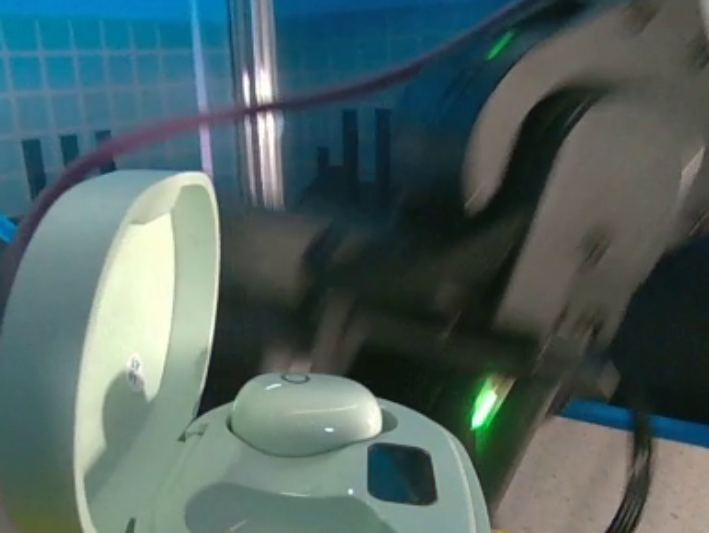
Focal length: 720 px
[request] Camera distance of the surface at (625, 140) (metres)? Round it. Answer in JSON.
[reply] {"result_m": 0.15}
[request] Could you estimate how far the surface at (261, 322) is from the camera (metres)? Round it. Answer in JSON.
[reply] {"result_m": 0.17}
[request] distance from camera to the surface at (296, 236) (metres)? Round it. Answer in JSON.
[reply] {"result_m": 0.17}
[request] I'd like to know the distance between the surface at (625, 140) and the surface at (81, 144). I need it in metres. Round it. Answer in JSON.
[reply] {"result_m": 0.65}
